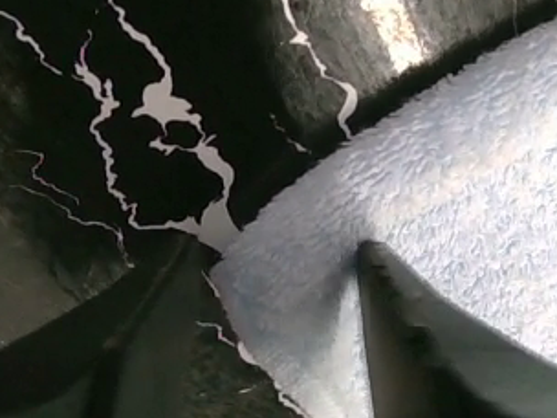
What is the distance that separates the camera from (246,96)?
0.453 ft

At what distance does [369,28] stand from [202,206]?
4.9 cm

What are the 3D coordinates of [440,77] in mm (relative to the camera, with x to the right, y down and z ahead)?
(33, -27, 143)

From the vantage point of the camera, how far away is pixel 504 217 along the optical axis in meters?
0.156

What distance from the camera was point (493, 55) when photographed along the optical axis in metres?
0.141

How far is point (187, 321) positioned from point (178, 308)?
1.5 cm

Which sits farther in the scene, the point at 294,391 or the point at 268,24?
the point at 294,391

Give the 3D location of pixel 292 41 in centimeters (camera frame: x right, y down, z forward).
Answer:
(0.3, -3.2, 13.4)

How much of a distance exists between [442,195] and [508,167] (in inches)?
0.59

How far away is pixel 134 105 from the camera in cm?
13.6

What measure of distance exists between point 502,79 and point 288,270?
0.060 m

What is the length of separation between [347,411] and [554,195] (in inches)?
2.87

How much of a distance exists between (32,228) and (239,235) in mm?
42

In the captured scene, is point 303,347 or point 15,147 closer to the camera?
point 15,147

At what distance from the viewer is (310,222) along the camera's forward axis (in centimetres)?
15.0

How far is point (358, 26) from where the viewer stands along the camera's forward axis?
0.135 m

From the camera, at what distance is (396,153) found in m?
0.146

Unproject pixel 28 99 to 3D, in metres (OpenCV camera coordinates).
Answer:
(-0.047, -0.020, 0.132)

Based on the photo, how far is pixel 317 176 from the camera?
14.7cm

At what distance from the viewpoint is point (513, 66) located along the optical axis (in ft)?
0.462

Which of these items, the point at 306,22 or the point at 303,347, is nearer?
the point at 306,22
